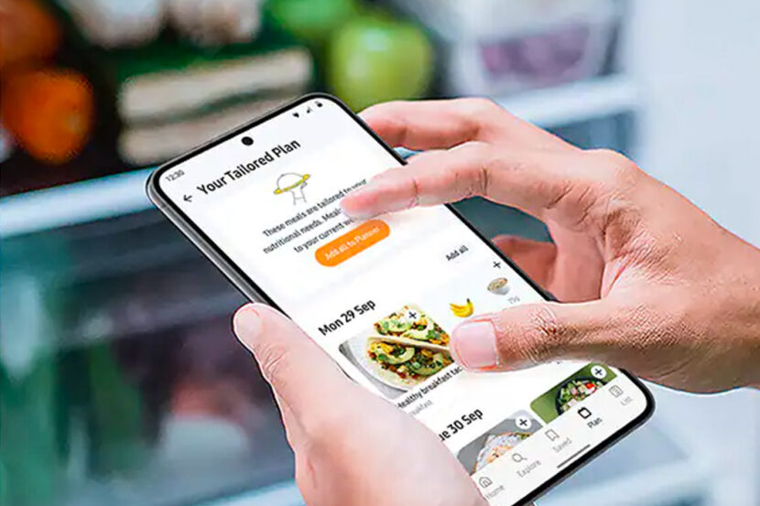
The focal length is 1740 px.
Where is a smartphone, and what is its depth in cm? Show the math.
Position in the image: (391, 296)
Endpoints: (211, 143), (593, 457)
Apparent size = √((593 - 211)² + (457 - 143)²) = 494 px
Real size ≈ 14.8 cm
Depth = focal length · real size / apparent size = 1740 · 14.8 / 494 = 52.1 cm
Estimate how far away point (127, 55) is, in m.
0.659
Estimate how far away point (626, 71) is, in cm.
73.9
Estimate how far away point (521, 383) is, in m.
0.519
